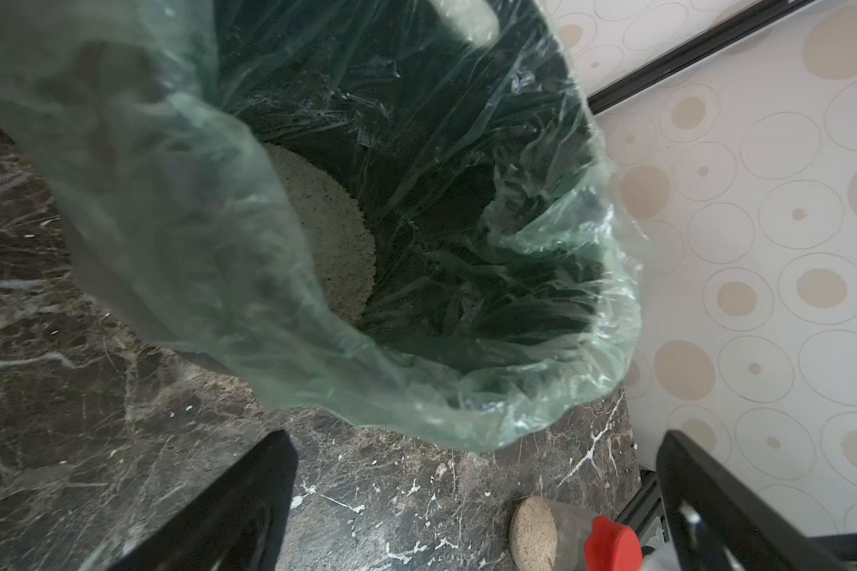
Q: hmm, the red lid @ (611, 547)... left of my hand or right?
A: Right.
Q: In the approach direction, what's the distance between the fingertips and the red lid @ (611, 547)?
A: 12.7 centimetres.
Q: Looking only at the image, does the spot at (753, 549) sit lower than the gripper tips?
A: Yes.
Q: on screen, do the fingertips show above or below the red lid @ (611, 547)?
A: Above.
